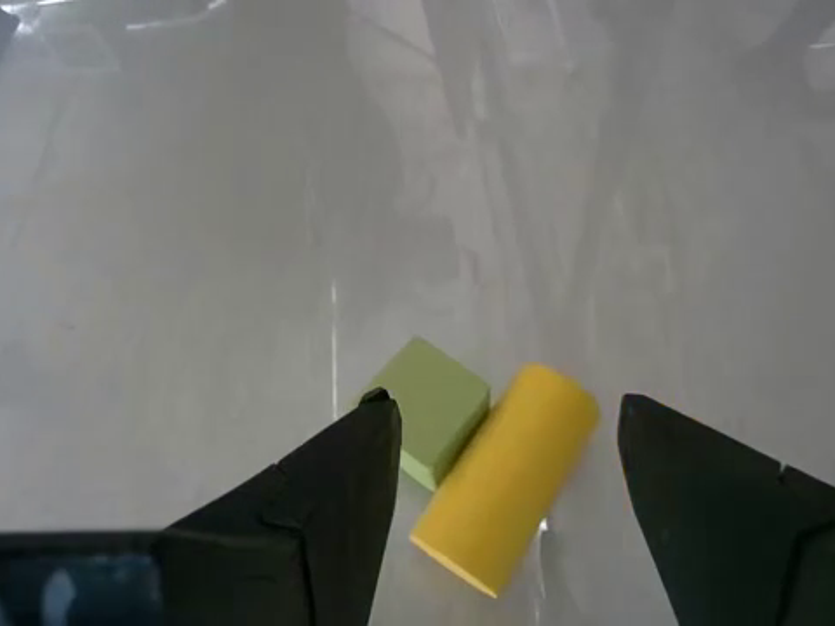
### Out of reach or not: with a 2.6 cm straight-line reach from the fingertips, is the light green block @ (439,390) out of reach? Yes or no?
yes

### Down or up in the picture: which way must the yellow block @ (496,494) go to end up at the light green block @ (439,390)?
up

